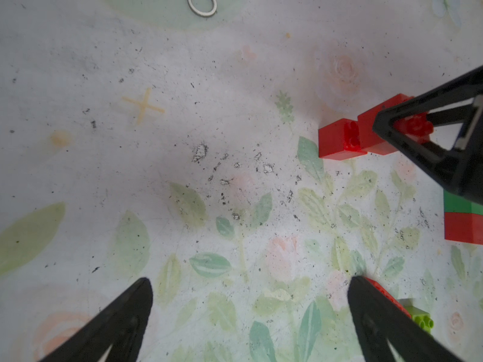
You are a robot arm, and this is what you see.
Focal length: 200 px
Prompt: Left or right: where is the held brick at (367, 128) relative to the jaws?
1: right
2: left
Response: 1: right

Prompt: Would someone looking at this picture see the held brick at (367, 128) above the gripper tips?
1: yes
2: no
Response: 1: yes

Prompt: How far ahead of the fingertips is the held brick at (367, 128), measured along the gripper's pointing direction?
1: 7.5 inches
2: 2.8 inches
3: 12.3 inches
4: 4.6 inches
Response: 4: 4.6 inches

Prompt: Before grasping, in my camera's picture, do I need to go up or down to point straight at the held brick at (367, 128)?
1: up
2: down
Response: 1: up

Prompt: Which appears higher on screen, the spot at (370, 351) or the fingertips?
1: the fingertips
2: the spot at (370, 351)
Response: 1: the fingertips

